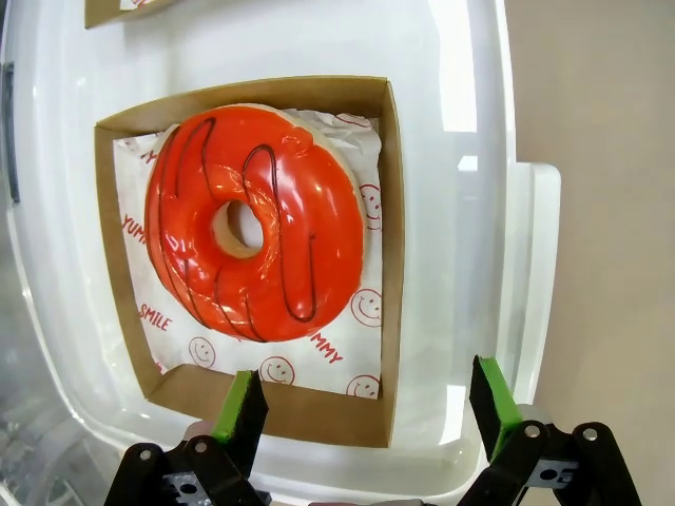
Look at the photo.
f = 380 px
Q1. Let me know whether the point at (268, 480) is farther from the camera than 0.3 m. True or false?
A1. false

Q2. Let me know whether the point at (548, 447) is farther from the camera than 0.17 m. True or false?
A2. false

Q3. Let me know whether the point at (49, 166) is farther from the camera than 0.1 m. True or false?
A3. true

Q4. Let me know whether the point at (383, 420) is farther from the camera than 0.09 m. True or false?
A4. true

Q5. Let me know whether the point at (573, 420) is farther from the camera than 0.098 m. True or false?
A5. true

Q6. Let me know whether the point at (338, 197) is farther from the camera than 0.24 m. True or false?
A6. false

